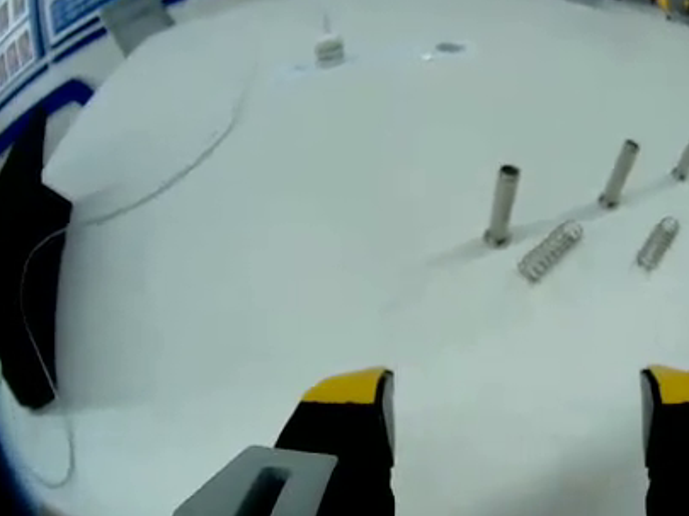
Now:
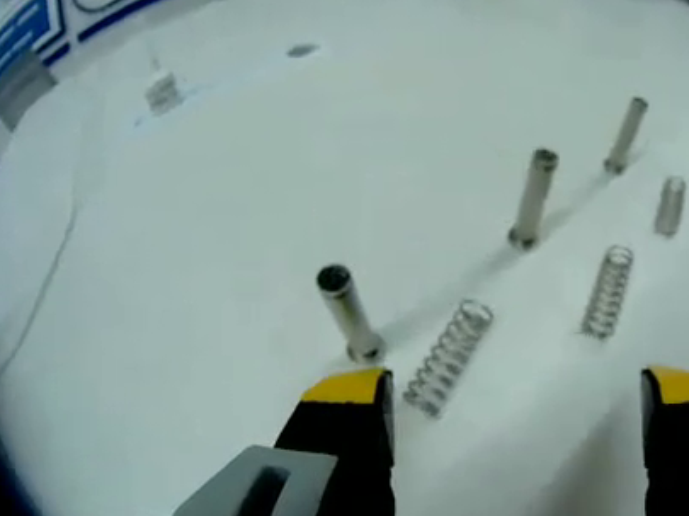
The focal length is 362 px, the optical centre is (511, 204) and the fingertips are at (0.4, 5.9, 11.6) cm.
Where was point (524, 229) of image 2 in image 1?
[610, 195]
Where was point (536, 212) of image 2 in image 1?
[621, 181]
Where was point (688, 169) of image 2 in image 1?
out of view
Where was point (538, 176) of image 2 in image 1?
[625, 158]
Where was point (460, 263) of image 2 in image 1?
[557, 207]
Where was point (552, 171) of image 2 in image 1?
[634, 156]
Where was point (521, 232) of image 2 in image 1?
[607, 197]
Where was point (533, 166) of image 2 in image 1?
[625, 148]
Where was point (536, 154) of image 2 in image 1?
[625, 142]
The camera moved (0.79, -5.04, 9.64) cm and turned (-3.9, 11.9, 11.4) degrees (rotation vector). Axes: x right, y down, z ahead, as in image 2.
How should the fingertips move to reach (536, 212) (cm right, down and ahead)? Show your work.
Match in image 1: (621, 181)
Lens distortion: small
Without the rotation = (621, 181) rotated by (3.9, -11.9, -11.4) degrees = (535, 144)
Disparity in y = 144 − 212 = -68 px
Pixels from centre = 144 − 204 = -60 px
Depth = (focal length × move down − pixels from centre × move ahead) ÷ disparity = (362 × (-5.04) − (-60) × 9.64) ÷ (-68) = (-1824.48 − (-578.4)) ÷ (-68) = -1246.08 ÷ (-68) = 18.3 cm
Right of the camera = (x − centre x) × depth ÷ focal length = (536 − 511) × 18.3 ÷ 362 = 1.3 cm
Down from the camera = (y − centre y) × depth ÷ focal length = (212 − 204) × 18.3 ÷ 362 = 0.4 cm
From the fingertips = (right, down, depth) − fingertips = (1.3, 0.4, 18.3) − (0.4, 5.9, 11.6) = (0.9, -5.5, 6.7) cm
Is that point where the fingertips would close? no
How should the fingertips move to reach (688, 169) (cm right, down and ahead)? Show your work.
Match in image 1: out of view, so can't triangulate
Depth by eye ≈ 28.2 cm
Right of the camera ≈ 15.1 cm
Down from the camera ≈ -3.0 cm
From the fingertips = (right, down, depth) − fingertips = (15.1, -3.0, 28.2) − (0.4, 5.9, 11.6) = (14.7, -8.9, 16.6) cm
Is that point where the fingertips would close? no
